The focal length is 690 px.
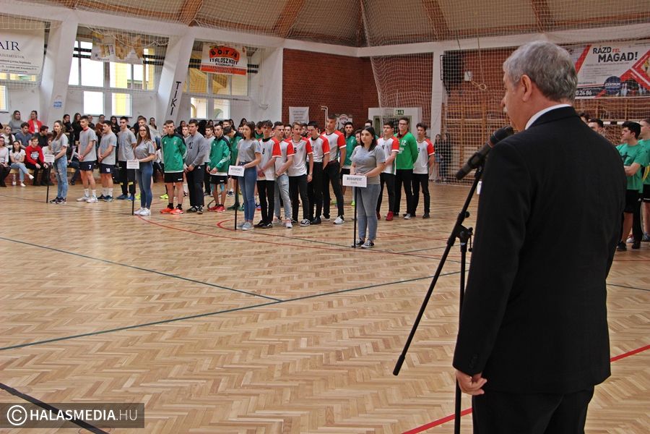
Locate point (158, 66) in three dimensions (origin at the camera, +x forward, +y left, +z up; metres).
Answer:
(24.19, 5.82, 5.27)

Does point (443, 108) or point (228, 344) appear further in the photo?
point (443, 108)

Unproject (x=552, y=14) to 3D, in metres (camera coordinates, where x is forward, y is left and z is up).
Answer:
(21.31, -7.00, 6.24)

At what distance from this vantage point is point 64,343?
16.7 feet

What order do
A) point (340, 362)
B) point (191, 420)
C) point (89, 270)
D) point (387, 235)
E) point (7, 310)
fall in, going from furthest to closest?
point (387, 235) > point (89, 270) > point (7, 310) > point (340, 362) > point (191, 420)

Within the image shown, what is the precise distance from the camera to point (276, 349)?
507 cm

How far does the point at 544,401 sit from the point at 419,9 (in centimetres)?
2324

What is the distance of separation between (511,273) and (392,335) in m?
3.66

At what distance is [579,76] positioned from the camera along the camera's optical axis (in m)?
20.8

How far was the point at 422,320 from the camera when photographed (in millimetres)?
5918

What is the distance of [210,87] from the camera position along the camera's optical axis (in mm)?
25797

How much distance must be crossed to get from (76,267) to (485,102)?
17361 millimetres

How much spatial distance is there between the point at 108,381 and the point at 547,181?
10.8ft

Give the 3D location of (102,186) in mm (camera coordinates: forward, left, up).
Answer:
(17172, 5534, 744)

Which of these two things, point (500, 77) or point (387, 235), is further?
point (500, 77)

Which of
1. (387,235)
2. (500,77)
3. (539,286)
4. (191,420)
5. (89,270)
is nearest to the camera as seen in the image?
(539,286)

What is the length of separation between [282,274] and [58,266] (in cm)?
265

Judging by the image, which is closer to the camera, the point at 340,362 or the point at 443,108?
the point at 340,362

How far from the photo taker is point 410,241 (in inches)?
424

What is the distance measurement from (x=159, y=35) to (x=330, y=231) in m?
13.5

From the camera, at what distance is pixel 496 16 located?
22.2m

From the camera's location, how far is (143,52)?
23.5 meters

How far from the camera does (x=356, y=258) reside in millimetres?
9102
